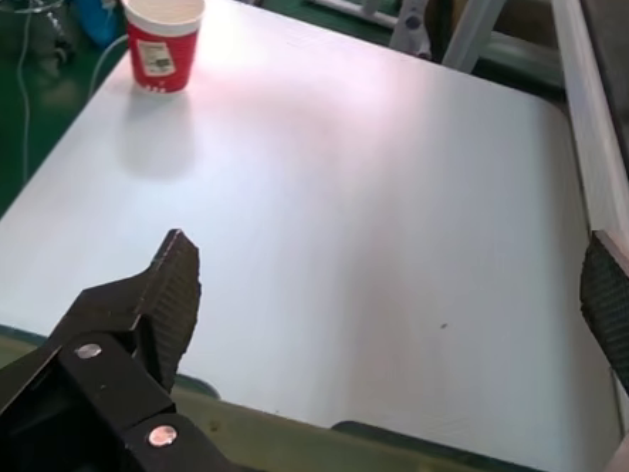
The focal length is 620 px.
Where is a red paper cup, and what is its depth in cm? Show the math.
Position in the image: (161, 2)
Endpoints: (128, 34), (196, 34)
Size in pixels = 196 - 128 = 68 px
Physical size: about 7.5 cm
Distance from the camera = focal length * physical size / size in pixels = 620 * 7.5 / 68 = 68.4 cm
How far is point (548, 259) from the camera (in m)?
0.681
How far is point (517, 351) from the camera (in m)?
0.591
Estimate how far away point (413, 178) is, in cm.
72.8
